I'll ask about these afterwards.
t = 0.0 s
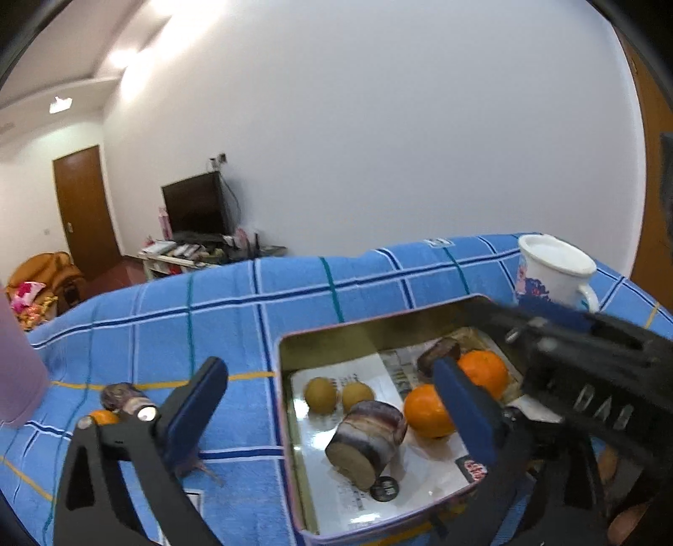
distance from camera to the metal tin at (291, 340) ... 0.198 metres
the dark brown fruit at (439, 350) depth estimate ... 0.184 metres
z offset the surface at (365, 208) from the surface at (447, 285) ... 0.961 metres
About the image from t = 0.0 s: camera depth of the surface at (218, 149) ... 1.469 metres
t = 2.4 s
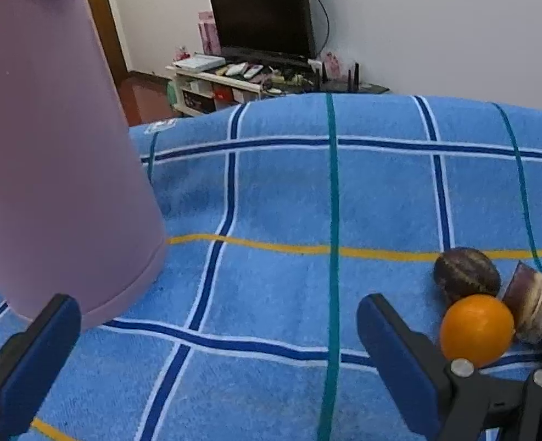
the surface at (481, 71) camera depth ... 1.028 metres
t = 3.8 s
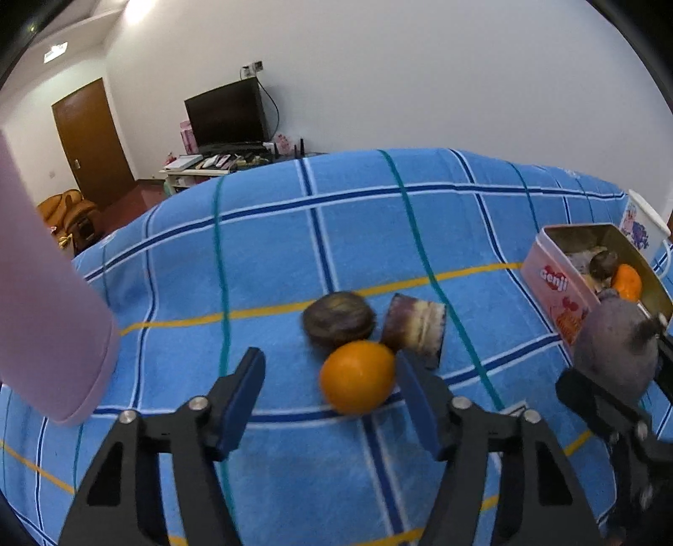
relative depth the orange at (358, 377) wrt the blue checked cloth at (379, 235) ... -0.084 metres
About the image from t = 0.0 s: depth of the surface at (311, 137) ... 1.178 metres
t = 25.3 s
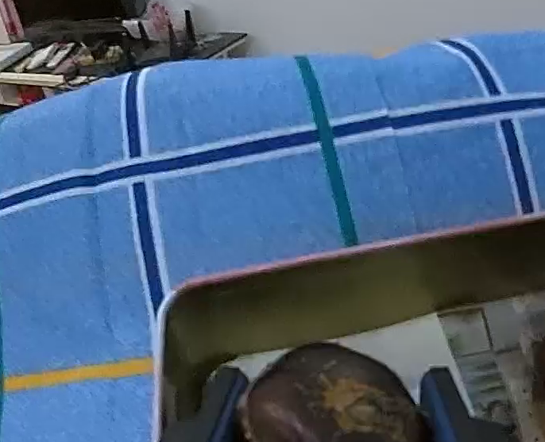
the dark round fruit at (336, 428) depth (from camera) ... 0.089 metres
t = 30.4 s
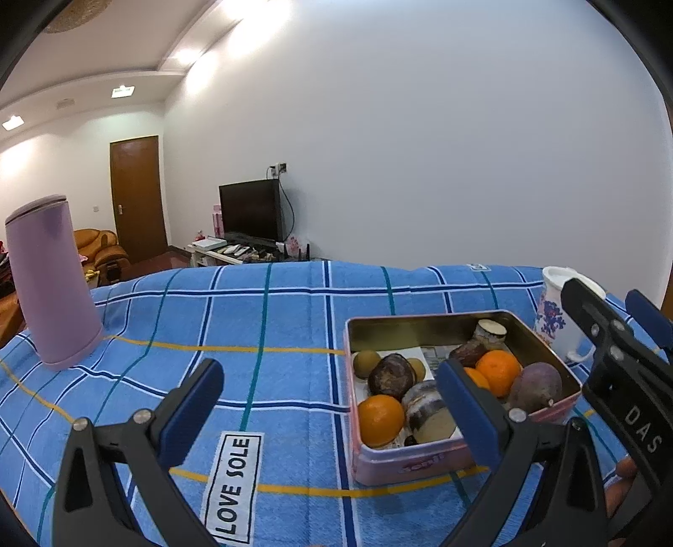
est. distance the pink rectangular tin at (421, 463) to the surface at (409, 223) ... 1.284 metres
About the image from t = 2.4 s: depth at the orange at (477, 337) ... 0.129 metres
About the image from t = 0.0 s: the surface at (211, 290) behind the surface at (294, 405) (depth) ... 0.075 metres
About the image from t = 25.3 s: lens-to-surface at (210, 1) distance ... 1.432 metres
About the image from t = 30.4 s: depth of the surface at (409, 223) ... 1.272 metres
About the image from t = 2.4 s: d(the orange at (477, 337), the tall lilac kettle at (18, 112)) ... 0.232 metres
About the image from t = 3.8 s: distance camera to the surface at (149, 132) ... 2.051 metres
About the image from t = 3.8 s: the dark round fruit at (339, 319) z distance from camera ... 0.141 metres
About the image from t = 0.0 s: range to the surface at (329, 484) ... 0.128 metres
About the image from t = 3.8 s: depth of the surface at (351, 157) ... 0.215 metres
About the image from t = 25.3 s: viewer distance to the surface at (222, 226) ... 0.190 metres
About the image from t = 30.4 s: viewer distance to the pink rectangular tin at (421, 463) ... 0.125 metres
